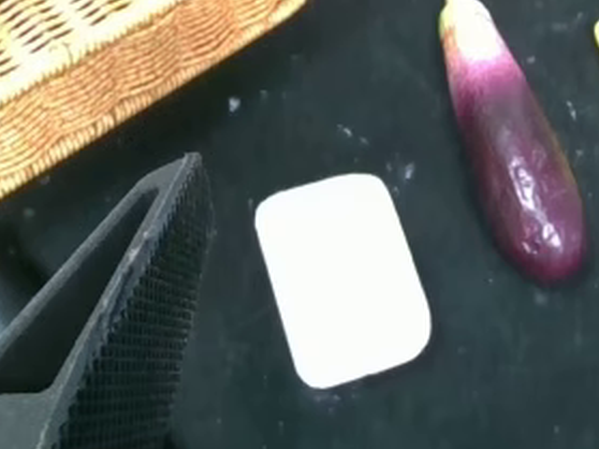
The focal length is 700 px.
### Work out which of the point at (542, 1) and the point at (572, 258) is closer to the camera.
the point at (572, 258)

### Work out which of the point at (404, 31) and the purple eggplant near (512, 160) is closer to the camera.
the purple eggplant near (512, 160)

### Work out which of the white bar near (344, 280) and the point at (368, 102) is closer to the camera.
the white bar near (344, 280)

